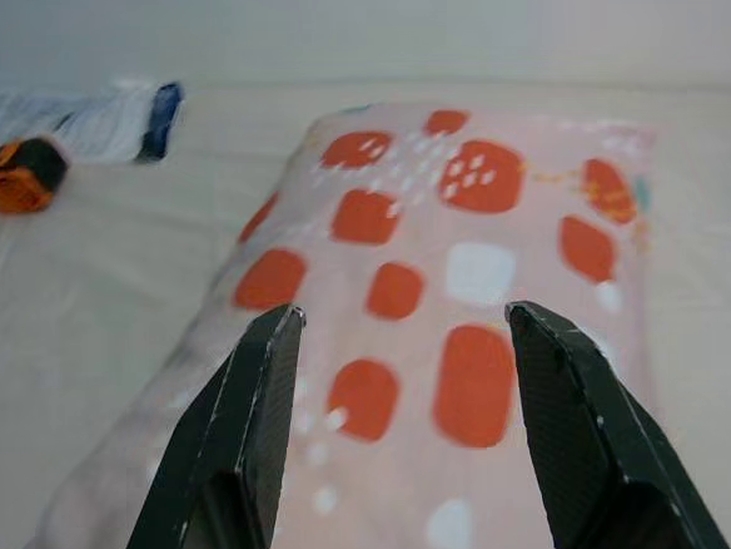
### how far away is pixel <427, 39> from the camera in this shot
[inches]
Its depth is about 32.1 in.

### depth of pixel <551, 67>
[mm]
867 mm, roughly.

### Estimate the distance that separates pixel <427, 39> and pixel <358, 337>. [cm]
Close to 65.4 cm.

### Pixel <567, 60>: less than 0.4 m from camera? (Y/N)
N

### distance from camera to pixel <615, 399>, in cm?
Looks like 7.7 cm.

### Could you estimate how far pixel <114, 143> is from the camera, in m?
It's roughly 0.750 m from the lens.

